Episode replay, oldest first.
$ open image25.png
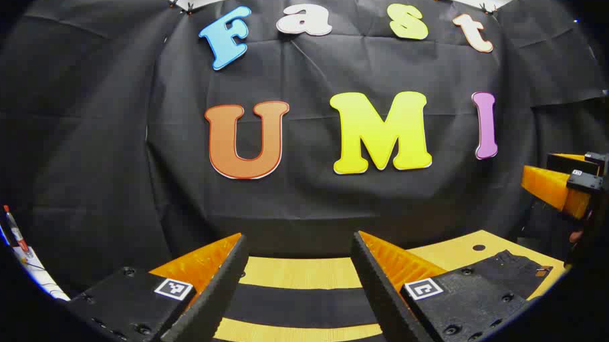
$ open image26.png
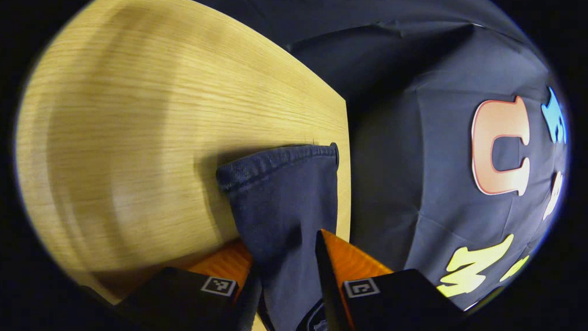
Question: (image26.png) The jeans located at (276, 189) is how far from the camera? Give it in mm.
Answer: 142 millimetres

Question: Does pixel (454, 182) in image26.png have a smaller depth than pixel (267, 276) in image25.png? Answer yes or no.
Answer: yes

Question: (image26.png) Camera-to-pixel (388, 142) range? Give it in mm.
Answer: 425 millimetres

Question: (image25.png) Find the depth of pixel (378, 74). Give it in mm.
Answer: 656 millimetres

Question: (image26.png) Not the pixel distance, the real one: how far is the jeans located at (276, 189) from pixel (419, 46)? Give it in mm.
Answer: 555 millimetres

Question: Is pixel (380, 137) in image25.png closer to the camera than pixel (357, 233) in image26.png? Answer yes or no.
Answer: no

